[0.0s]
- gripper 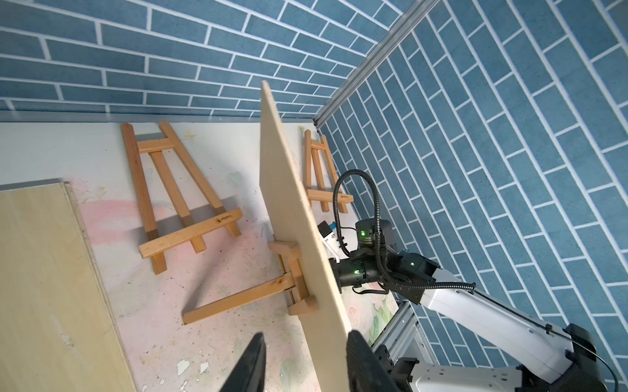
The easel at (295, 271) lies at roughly 13.1 inches from the camera.
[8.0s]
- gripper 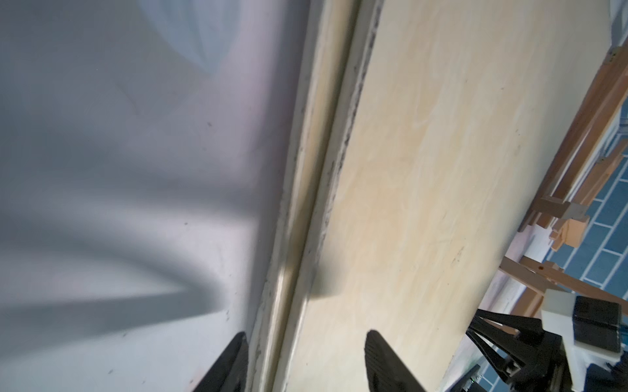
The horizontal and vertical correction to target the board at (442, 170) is 3.2 inches to the right and 1.9 inches up.
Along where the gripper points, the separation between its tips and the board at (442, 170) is 2.5 inches.
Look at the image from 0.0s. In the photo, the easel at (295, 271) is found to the left of the gripper.
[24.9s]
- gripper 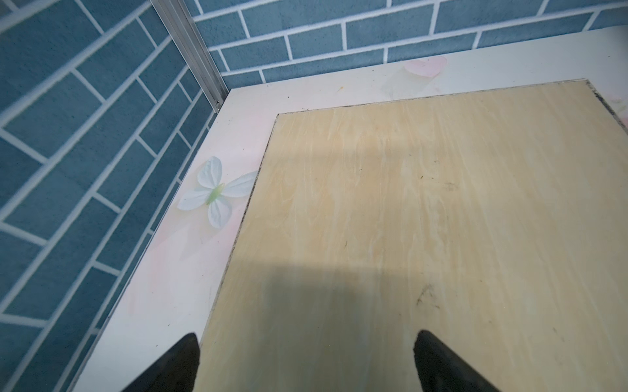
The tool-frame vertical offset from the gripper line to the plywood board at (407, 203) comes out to 0.4 inches up.
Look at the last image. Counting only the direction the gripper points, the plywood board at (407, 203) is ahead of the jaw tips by 4.0 inches.
